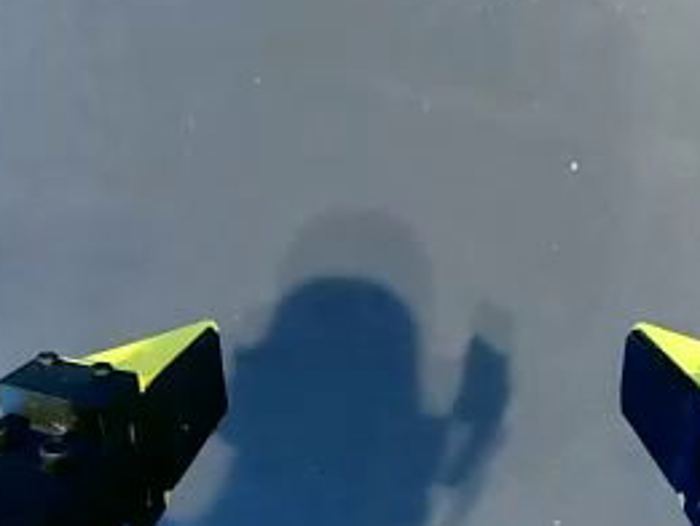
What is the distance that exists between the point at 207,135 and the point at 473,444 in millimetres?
197

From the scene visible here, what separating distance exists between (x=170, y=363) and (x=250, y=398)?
172 mm

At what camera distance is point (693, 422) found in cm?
7.9

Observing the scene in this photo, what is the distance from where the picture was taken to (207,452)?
26.7 centimetres

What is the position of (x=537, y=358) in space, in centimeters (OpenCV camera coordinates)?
(8.8, 4.9, 26.1)

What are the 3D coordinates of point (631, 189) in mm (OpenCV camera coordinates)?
(142, -33, 259)

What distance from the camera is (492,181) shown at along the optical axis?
0.859ft

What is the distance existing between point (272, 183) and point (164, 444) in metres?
0.184

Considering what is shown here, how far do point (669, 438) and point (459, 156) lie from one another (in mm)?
195

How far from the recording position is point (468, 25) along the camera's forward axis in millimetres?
262

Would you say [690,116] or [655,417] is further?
[690,116]

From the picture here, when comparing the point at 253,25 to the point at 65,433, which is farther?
the point at 253,25

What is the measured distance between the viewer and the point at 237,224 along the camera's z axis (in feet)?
0.874

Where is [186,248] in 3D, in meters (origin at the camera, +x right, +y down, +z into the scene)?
(-0.079, -0.005, 0.267)

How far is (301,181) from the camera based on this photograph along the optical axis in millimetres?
265

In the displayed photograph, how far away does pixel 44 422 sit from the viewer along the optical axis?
0.076 metres

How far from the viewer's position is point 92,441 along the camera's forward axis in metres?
0.076

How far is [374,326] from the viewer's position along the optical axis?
264mm

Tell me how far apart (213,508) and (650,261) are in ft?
0.835

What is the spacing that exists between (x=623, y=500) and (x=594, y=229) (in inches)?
5.88

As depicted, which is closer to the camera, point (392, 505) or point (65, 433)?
point (65, 433)
